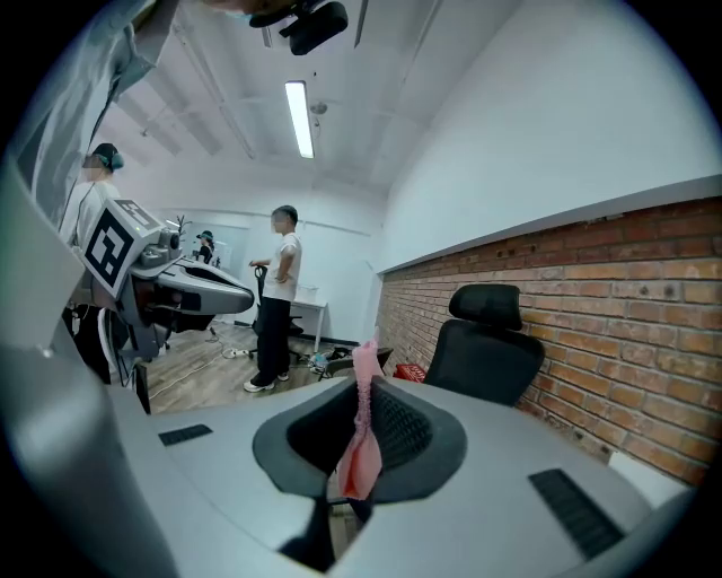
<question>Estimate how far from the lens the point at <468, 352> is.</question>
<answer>About 0.71m</answer>
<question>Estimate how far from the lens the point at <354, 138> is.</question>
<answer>About 2.39m</answer>
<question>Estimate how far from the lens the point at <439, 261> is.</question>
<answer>About 1.42m</answer>
